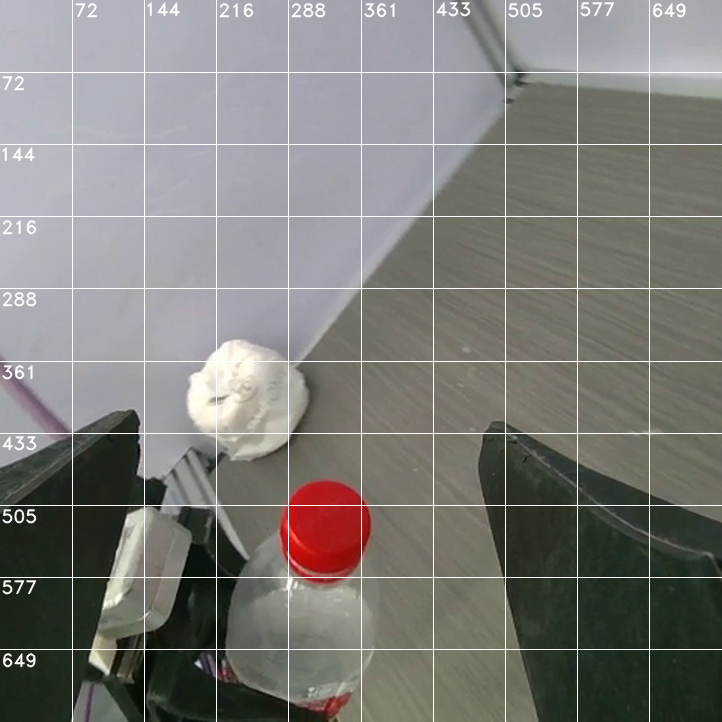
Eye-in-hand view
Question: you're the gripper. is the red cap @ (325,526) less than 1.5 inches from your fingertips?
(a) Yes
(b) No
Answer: b

